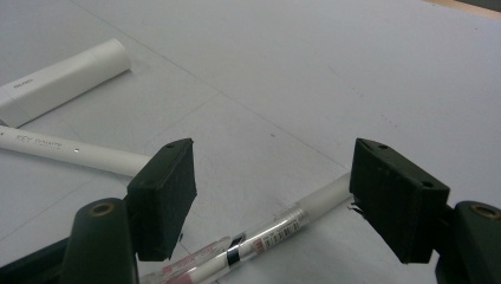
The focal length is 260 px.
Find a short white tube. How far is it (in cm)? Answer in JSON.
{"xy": [49, 86], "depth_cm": 16.5}
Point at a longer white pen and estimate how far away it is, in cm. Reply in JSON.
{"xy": [118, 162], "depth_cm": 13.8}
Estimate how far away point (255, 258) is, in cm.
11.8
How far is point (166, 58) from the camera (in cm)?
22.2
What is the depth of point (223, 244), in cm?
11.3
